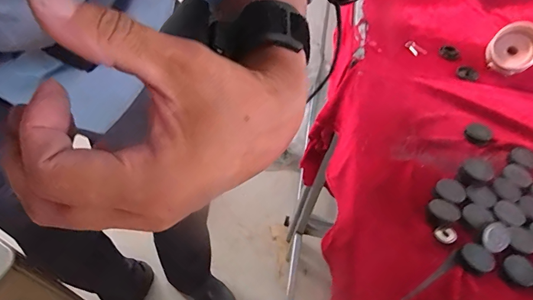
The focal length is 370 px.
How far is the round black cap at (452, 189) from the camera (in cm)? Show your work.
Endpoints: (434, 191), (465, 191)
True span ≈ 3.7 cm
Apparent span = 465 - 434 = 31 px
Depth = focal length · true span / apparent span = 370 · 3.7 / 31 = 44.2 cm
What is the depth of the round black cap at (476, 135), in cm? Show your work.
Endpoints: (463, 134), (492, 134)
True span ≈ 4.0 cm
Apparent span = 492 - 463 = 29 px
Depth = focal length · true span / apparent span = 370 · 4.0 / 29 = 51.0 cm
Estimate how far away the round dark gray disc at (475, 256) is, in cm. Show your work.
Endpoints: (462, 246), (492, 270)
True span ≈ 4.0 cm
Apparent span = √((492 - 462)² + (270 - 246)²) = 38 px
Depth = focal length · true span / apparent span = 370 · 4.0 / 38 = 38.9 cm
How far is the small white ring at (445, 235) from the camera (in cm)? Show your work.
Endpoints: (433, 235), (457, 235)
True span ≈ 2.6 cm
Apparent span = 457 - 433 = 24 px
Depth = focal length · true span / apparent span = 370 · 2.6 / 24 = 40.1 cm
